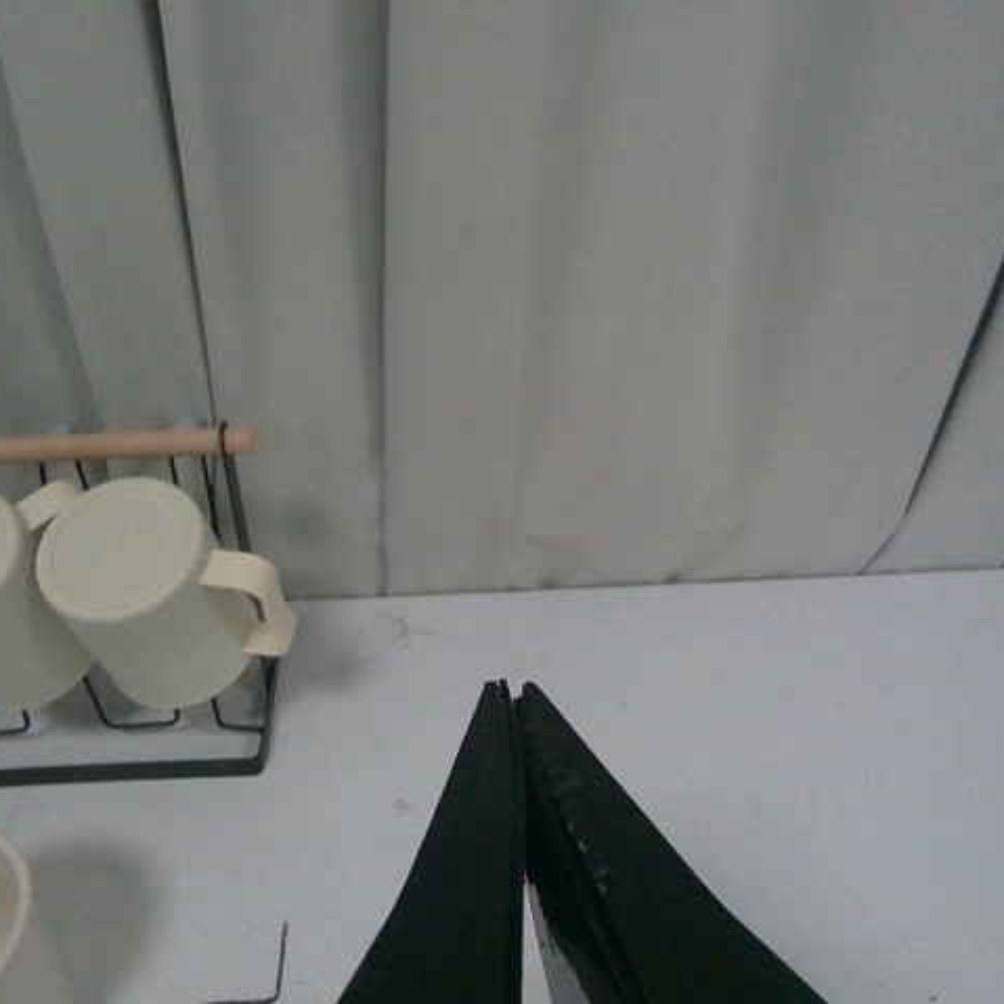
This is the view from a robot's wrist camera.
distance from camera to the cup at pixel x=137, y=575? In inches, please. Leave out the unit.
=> 14.1
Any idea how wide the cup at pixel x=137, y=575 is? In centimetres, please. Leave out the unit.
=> 7.5
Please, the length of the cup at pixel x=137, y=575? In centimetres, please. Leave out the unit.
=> 11.8
